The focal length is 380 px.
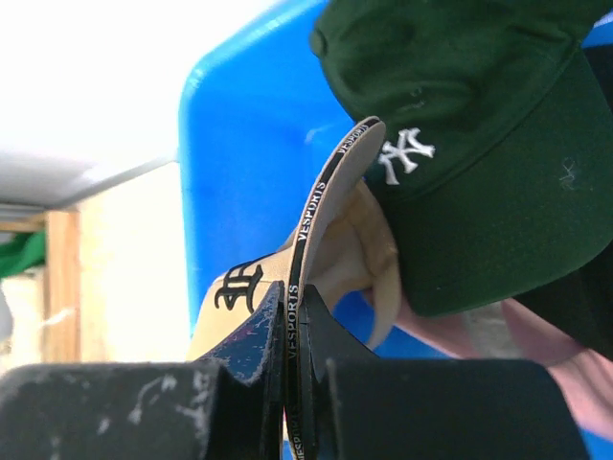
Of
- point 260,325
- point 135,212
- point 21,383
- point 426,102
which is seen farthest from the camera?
point 135,212

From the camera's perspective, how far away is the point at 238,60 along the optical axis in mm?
266

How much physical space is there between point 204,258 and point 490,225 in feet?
0.644

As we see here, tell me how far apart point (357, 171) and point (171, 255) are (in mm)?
439

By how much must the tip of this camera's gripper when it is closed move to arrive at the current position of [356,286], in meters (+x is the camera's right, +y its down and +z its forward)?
(0.031, 0.009, 0.057)

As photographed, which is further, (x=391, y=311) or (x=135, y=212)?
(x=135, y=212)

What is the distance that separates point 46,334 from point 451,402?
2.691 ft

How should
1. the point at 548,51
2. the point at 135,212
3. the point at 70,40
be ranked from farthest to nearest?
the point at 135,212
the point at 70,40
the point at 548,51

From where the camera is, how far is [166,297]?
542mm

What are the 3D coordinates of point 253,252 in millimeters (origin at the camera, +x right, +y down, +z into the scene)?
(-44, 16, 311)

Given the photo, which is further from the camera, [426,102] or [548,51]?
[426,102]

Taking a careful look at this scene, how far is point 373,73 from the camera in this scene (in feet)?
0.736

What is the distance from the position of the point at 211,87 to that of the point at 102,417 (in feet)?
0.967

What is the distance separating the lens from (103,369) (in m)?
0.034

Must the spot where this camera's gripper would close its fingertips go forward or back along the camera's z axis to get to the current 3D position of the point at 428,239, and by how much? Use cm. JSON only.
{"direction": "forward", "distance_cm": 7.5}

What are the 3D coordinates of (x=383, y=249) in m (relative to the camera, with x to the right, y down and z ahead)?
(0.044, 0.009, 0.214)

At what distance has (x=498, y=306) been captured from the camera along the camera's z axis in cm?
25.0

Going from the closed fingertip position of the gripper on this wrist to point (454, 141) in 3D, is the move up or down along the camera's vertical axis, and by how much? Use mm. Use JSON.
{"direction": "up", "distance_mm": 72}

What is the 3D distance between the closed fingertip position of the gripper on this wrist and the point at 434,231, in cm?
10.9

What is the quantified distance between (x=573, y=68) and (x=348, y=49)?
0.118 m

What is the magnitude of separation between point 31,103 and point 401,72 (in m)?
0.384

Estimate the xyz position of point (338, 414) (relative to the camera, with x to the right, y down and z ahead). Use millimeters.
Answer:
(3, 16, 32)

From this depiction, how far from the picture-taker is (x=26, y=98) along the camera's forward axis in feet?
1.232

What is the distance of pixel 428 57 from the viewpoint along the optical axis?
0.223m

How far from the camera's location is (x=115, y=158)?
1.951 ft

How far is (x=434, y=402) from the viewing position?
3.2 centimetres

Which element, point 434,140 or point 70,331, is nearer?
point 434,140
